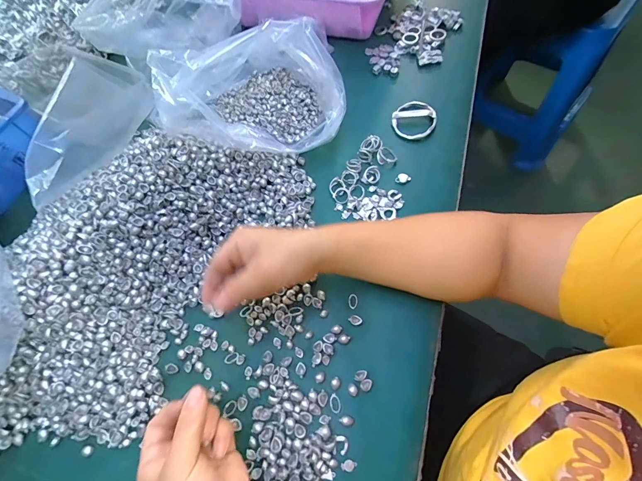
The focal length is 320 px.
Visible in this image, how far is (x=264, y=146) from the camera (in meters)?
0.428

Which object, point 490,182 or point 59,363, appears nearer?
point 59,363

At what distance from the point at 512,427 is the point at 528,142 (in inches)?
42.41

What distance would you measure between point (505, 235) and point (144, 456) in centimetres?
34.7

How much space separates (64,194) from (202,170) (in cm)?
18.9

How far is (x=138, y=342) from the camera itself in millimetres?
357

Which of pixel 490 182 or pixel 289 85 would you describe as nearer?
pixel 289 85

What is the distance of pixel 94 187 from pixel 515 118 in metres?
1.077

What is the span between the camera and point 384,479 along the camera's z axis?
0.944ft

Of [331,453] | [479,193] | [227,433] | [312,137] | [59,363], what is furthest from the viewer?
[479,193]

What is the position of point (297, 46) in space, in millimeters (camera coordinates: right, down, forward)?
(-30, -246, 411)

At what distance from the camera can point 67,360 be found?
337 mm

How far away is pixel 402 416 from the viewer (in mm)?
304

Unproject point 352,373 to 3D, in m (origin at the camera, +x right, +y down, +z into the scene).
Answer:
(0.032, 0.134, 0.327)

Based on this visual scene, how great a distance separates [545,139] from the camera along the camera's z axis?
1.052 meters

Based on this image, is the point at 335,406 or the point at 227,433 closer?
the point at 227,433

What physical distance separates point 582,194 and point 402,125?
110.5 centimetres

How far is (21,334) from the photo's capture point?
33.1cm

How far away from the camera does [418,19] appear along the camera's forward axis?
1.683ft

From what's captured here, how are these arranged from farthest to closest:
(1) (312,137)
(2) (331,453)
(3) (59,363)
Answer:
(1) (312,137)
(3) (59,363)
(2) (331,453)

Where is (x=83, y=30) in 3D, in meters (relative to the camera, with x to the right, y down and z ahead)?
(-0.346, -0.305, 0.470)

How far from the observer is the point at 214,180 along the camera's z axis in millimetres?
416

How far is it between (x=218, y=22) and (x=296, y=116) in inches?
8.48
